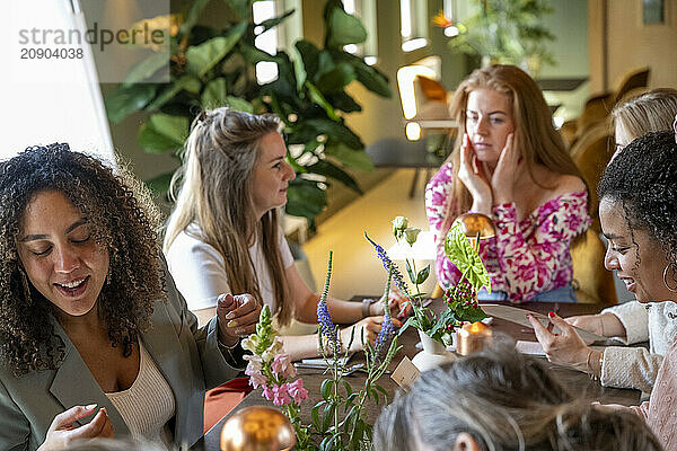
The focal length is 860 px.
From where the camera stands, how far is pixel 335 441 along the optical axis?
148 centimetres

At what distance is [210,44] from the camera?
12.0ft

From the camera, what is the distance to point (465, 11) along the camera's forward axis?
38.1 feet

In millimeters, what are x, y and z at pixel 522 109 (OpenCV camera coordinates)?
(627, -393, 2922)

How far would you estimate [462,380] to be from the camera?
868mm

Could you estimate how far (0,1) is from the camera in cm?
292

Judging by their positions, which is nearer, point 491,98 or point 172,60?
point 491,98

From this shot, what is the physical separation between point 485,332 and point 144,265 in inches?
28.0

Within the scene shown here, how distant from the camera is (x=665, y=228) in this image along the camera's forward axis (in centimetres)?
142

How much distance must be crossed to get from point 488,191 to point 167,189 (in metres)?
1.44

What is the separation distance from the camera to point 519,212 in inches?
113

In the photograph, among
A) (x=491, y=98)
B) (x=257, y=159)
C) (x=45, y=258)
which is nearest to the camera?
(x=45, y=258)

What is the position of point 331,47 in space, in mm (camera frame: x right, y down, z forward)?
(-34, -818, 3955)

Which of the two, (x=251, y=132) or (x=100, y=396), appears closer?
(x=100, y=396)

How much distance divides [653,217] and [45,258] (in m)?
1.08

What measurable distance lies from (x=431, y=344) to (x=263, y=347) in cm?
58

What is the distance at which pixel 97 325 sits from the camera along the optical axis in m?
1.76

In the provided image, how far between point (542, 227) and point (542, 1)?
7.66 m

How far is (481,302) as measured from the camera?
2521mm

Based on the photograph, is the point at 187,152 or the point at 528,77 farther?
the point at 528,77

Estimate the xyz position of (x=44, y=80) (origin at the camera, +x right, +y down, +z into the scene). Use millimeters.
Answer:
(-1049, -518, 3068)

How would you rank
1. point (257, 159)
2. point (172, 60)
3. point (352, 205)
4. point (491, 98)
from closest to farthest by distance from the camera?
point (257, 159)
point (491, 98)
point (172, 60)
point (352, 205)

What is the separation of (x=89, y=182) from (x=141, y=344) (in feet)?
1.19
